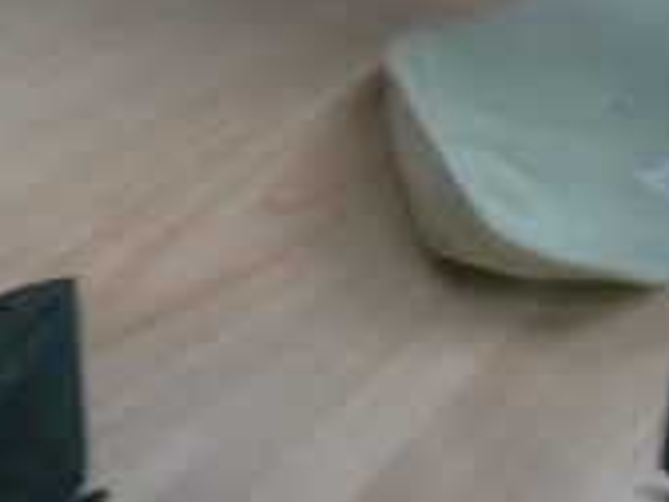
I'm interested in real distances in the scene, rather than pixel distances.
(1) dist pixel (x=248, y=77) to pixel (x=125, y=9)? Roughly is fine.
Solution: Roughly 0.03 meters
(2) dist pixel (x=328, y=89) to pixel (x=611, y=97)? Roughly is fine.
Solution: Roughly 0.07 meters
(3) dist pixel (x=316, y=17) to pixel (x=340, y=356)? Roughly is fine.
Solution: Roughly 0.09 meters
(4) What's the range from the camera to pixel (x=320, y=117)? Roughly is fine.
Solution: Roughly 0.18 meters
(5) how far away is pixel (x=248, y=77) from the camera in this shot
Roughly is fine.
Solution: Roughly 0.18 meters
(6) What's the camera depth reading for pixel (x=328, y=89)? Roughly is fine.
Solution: Roughly 0.18 meters
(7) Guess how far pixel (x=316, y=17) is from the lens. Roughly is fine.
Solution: Roughly 0.20 meters
